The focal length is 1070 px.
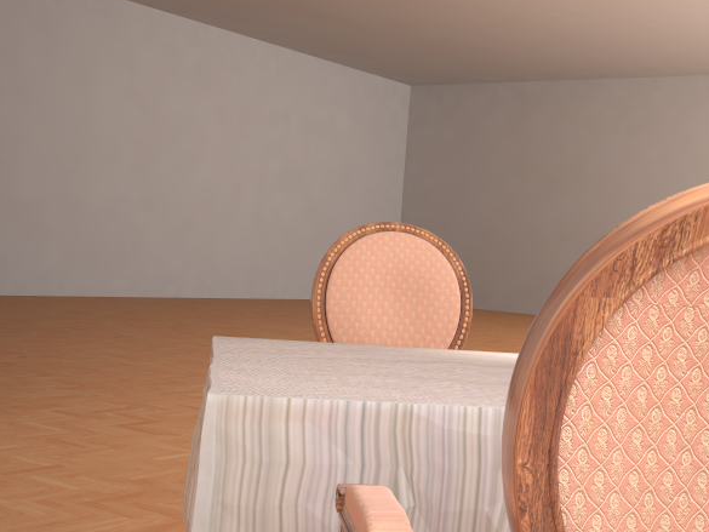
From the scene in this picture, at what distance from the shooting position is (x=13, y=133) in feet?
44.1

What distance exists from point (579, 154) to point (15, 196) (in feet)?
29.6

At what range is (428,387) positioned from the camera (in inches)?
57.0

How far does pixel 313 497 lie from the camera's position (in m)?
1.26

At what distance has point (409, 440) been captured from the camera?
127cm

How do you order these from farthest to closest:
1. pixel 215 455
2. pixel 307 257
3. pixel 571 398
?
pixel 307 257 > pixel 215 455 > pixel 571 398

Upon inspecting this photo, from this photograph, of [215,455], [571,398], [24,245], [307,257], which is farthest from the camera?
[307,257]

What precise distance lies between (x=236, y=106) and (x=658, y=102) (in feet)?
21.8

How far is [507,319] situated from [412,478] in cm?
1502

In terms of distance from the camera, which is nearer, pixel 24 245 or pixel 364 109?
pixel 24 245

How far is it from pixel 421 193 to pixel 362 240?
17222 mm

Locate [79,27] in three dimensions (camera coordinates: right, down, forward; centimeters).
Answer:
(-354, -308, 1408)

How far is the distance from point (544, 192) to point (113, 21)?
7.64 m

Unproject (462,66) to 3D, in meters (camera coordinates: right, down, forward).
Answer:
(1.76, -3.26, 17.42)

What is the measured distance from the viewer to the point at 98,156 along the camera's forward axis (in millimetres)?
14463

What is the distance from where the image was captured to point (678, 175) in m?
16.7

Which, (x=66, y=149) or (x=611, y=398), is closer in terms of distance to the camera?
(x=611, y=398)

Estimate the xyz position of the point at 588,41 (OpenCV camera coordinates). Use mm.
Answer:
(3252, -3119, 14741)

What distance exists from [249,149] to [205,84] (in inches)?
51.5

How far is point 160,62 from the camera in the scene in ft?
49.8

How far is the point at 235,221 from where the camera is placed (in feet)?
54.3

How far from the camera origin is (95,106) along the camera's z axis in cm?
1437
